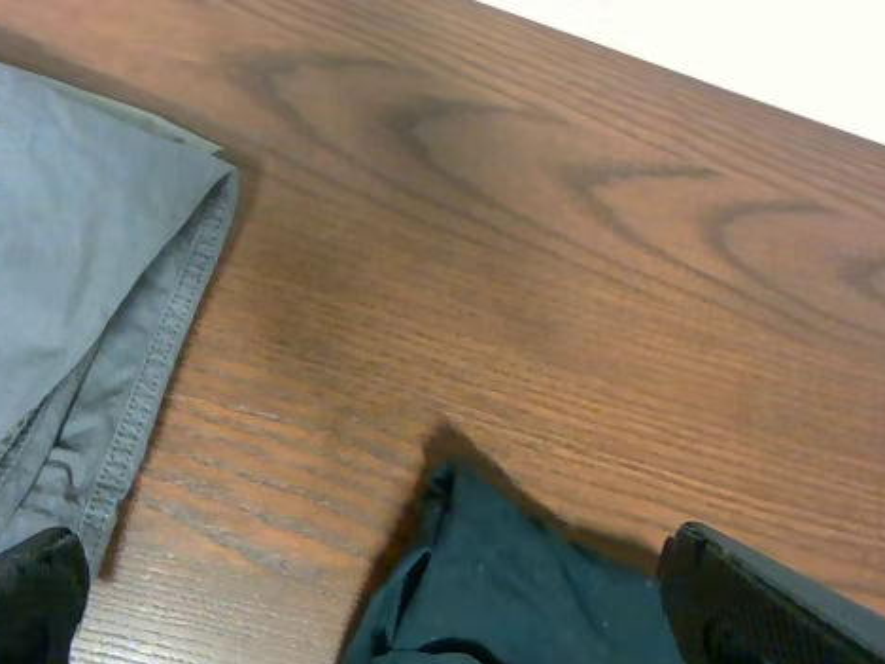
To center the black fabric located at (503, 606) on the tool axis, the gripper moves 6.3 cm to the right and 17.8 cm down.
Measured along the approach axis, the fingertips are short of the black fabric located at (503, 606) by 14.3 cm.
